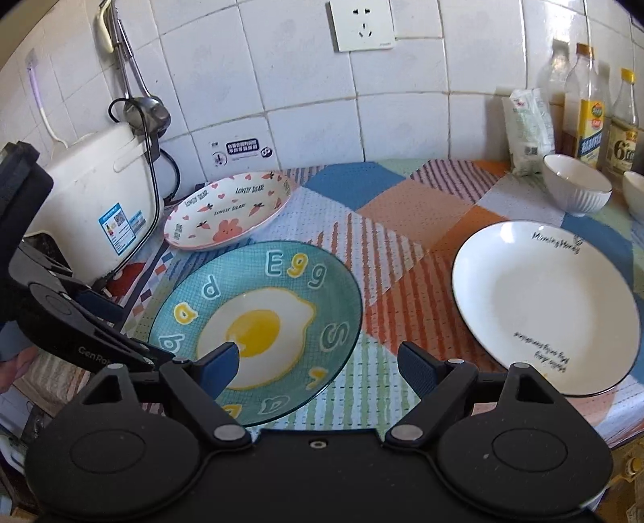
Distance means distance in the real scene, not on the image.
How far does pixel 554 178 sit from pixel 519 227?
0.132 m

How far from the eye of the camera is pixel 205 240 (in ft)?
1.308

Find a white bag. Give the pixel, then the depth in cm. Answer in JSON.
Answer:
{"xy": [527, 132], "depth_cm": 35.2}

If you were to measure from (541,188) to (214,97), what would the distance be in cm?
56.7

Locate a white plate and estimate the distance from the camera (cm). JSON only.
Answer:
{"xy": [543, 305], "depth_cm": 22.1}

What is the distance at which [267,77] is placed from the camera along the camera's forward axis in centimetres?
40.0

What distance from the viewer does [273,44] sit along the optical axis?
1.178 ft

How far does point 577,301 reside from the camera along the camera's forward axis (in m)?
0.210

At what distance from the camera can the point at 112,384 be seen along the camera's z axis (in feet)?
0.235

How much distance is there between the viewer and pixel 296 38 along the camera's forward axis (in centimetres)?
35.2

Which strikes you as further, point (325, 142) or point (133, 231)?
point (325, 142)

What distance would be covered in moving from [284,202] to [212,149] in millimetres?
240

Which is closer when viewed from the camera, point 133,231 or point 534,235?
point 534,235

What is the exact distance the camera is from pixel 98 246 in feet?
1.118

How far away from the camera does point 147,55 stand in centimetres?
35.6

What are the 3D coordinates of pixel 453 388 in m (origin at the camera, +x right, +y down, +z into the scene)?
(0.037, 0.031, 0.073)

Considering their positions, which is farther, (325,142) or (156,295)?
(325,142)

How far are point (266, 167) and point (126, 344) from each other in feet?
1.432

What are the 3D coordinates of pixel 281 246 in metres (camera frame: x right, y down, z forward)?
(-0.041, -0.033, 0.315)
